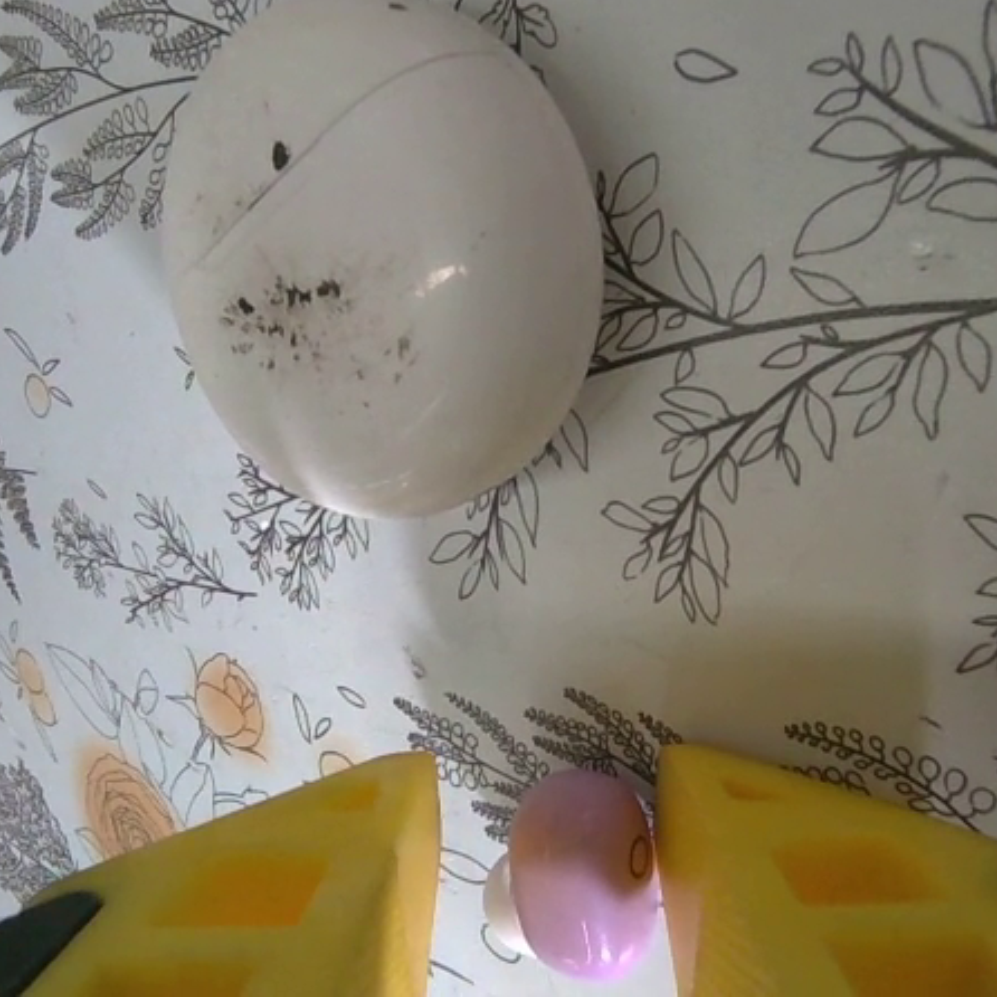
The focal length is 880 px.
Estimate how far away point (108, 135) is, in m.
0.124
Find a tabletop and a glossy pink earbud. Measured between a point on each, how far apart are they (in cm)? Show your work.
Tabletop: at (982, 372), depth ≈ 6.6 cm
Glossy pink earbud: at (584, 908), depth ≈ 8.8 cm
Gap across the image ≈ 6.0 cm
Depth gap = 8.8 - 6.6 = 2.2 cm
Total distance = √(gap across the image² + depth gap²) = √(6.0² + 2.2²) = 6.4 cm
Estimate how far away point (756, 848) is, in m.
0.069
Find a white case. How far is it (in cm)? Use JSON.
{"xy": [378, 249], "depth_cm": 7.1}
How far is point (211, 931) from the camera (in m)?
0.059
